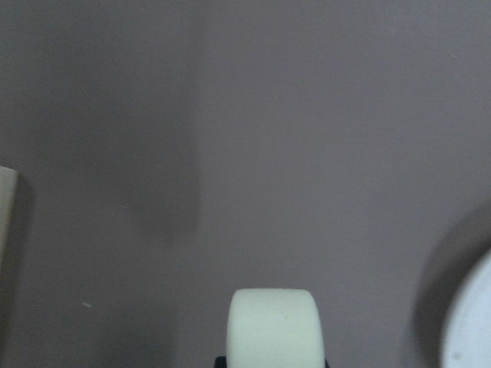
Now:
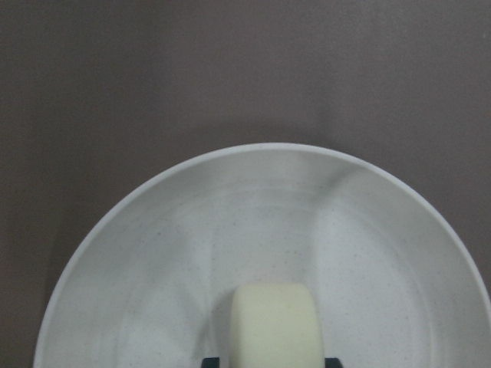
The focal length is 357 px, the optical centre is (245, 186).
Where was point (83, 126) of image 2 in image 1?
[464, 201]
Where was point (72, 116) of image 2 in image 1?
[457, 195]
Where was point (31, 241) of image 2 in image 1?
[433, 275]
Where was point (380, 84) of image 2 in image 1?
out of view
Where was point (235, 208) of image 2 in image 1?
out of view
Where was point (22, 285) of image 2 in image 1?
[428, 302]
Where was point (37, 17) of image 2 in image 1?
[436, 130]
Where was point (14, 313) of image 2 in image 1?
[424, 319]
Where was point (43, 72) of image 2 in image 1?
[440, 167]
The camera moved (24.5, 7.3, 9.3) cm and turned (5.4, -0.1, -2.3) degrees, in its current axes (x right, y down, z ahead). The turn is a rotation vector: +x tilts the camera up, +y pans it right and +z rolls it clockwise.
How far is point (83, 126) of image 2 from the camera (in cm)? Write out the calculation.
Match in image 1: (464, 201)
Lens distortion: small
With the camera's turn undone = (464, 201) rotated by (-5.4, 0.1, 2.3) degrees = (466, 244)
Disparity in x = 466 - 83 = 383 px
Pixels from centre = 466 - 245 = 221 px
Depth = (focal length · move right - pixels from centre · move ahead) / disparity = (357 · 24.5 - 221 · 9.3) / 383 = (8746.5 - 2055.3) / 383 = 6691.2 / 383 = 17.5 cm
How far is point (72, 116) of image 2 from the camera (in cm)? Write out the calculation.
Match in image 1: (457, 195)
Lens distortion: small
With the camera's turn undone = (457, 195) rotated by (-5.4, 0.1, 2.3) degrees = (458, 237)
Disparity in x = 458 - 72 = 386 px
Pixels from centre = 458 - 245 = 213 px
Depth = (focal length · move right - pixels from centre · move ahead) / disparity = (357 · 24.5 - 213 · 9.3) / 386 = (8746.5 - 1980.9) / 386 = 6765.6 / 386 = 17.5 cm
